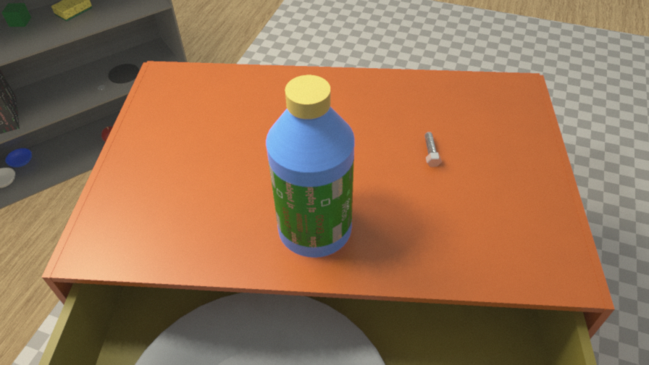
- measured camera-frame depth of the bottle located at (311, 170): 14.6 inches
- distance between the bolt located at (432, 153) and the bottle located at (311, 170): 7.1 inches
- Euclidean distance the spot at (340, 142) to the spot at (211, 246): 6.3 inches
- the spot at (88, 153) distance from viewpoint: 75.0 inches
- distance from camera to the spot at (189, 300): 21.4 inches
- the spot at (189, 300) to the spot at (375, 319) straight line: 7.4 inches
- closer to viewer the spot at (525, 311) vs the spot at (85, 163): the spot at (525, 311)
